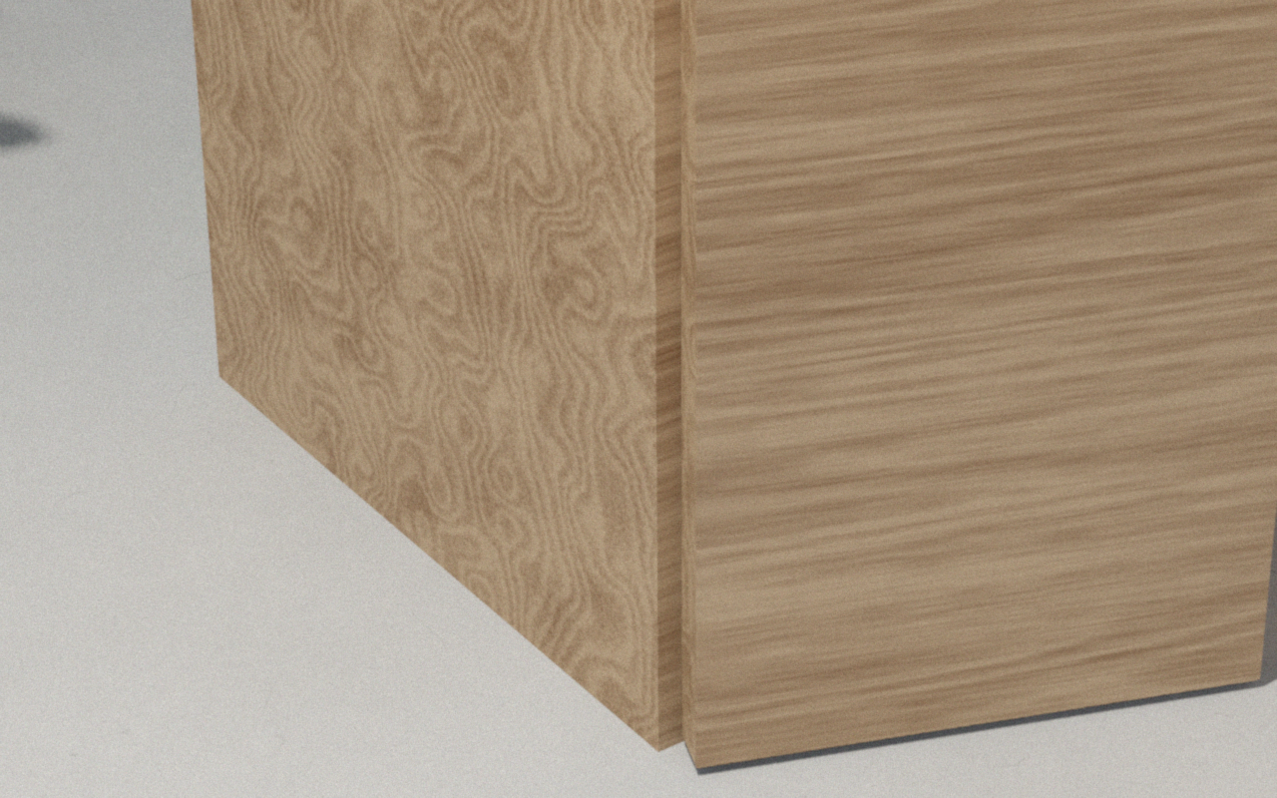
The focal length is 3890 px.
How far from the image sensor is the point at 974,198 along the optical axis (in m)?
0.893

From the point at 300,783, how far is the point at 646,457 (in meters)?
0.122

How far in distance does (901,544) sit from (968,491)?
0.021 meters

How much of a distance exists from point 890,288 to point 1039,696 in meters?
0.131

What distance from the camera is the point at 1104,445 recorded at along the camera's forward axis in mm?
938

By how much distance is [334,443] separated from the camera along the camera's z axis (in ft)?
3.518

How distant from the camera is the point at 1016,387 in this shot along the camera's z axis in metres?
0.923

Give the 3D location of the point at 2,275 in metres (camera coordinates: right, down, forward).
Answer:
(-0.192, -0.037, 1.175)

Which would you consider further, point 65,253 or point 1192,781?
point 65,253

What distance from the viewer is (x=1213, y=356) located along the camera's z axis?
0.933 meters

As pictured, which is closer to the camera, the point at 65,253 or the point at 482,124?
the point at 482,124

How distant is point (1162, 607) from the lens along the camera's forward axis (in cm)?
96.9

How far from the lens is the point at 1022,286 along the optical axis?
0.909 m

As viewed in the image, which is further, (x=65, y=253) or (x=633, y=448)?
(x=65, y=253)

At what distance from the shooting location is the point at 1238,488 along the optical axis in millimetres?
955

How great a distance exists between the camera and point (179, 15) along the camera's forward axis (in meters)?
1.326

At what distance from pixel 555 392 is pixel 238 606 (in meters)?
0.123

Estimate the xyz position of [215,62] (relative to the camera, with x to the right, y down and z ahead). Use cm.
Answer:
(-11.5, -9.2, 106.0)

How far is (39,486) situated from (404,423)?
114mm

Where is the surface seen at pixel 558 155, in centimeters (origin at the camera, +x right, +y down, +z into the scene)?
(-1.9, -5.8, 91.8)

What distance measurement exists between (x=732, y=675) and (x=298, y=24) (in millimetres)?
209
